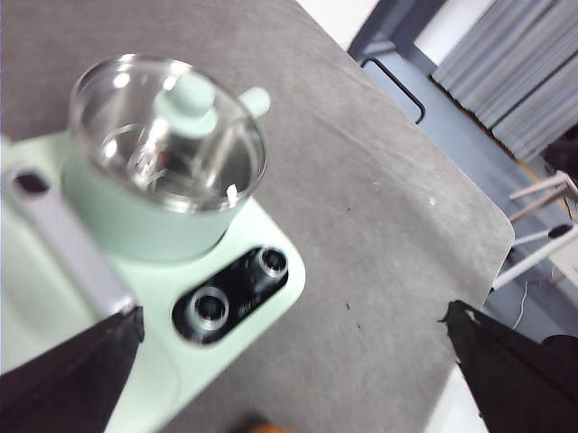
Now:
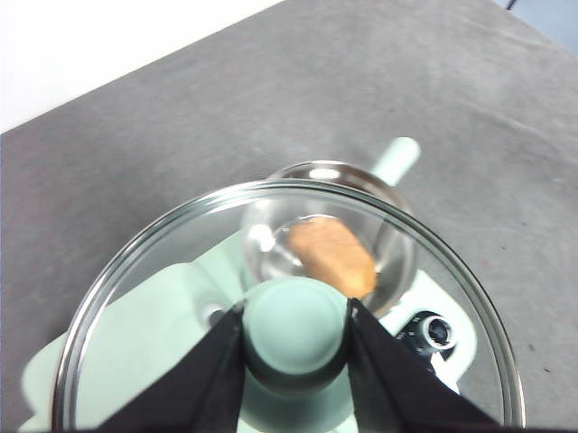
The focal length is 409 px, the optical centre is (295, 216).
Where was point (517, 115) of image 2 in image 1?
[350, 130]
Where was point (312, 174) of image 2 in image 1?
[166, 78]
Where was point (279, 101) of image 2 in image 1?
[137, 52]
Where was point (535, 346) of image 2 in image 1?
[351, 306]
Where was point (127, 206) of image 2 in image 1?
out of view
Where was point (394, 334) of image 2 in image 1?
[228, 261]
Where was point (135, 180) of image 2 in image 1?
out of view
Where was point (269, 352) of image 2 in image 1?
moved
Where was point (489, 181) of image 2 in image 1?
[325, 171]
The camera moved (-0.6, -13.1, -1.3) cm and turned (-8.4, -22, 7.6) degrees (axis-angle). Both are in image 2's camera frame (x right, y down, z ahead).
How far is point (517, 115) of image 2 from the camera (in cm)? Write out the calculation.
In image 1: (350, 130)
Lens distortion: small
Corrected for the turn = (350, 130) rotated by (8.4, 22, -7.6) degrees = (515, 28)
Disparity in y = 28 - 115 = -87 px
Pixels from centre = 28 - 216 = -188 px
Depth = (focal length * move down - pixels from centre * move ahead) / disparity = (409 * (-13.1) - (-188) * (-1.3)) / (-87) = (-5357.9 - 244.4) / (-87) = -5602.3 / (-87) = 64.4 cm
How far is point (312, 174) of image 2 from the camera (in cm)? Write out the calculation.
In image 1: (166, 78)
Lens distortion: small
Corrected for the turn = (166, 78) rotated by (8.4, 22, -7.6) degrees = (303, 25)
Disparity in y = 25 - 174 = -149 px
Pixels from centre = 25 - 216 = -191 px
Depth = (focal length * move down - pixels from centre * move ahead) / disparity = (409 * (-13.1) - (-191) * (-1.3)) / (-149) = (-5357.9 - 248.3) / (-149) = -5606.2 / (-149) = 37.6 cm
